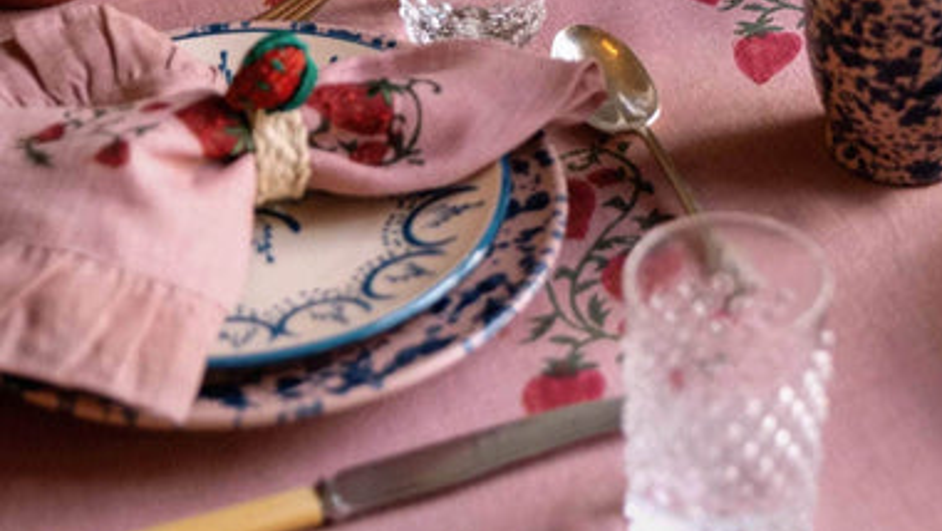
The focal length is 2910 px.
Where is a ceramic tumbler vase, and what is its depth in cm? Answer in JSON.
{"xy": [913, 50], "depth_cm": 112.0}
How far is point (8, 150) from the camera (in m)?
1.090
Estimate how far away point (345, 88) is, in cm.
113.2
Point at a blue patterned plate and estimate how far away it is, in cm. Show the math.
Pixel: (390, 346)
Edge pixels: (78, 415), (563, 197)
Size in pixels = √((563 - 78)² + (415 - 197)²) = 532 px
Real size ≈ 19.5 cm
Distance = focal length × real size / size in pixels = 2910 × 19.5 / 532 = 106.7 cm
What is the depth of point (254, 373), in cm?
105.6
